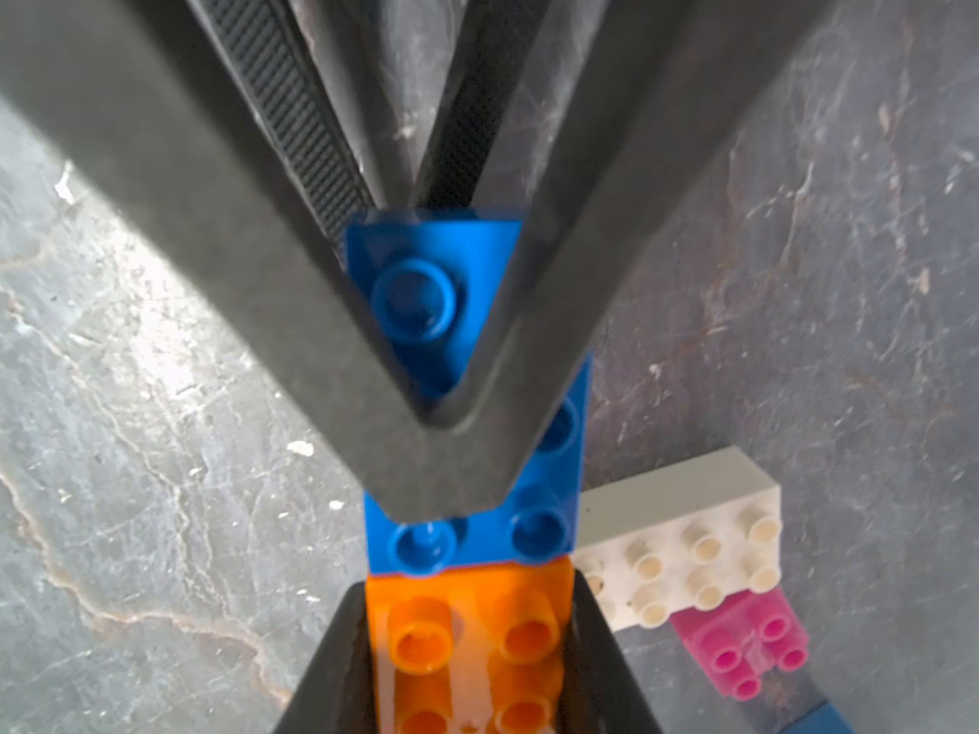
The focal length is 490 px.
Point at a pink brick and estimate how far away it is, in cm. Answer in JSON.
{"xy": [743, 643], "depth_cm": 13.9}
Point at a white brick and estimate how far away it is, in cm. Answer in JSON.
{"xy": [676, 523], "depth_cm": 12.5}
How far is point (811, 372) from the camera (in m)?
0.135
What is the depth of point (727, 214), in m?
0.117
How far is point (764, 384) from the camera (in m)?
0.135
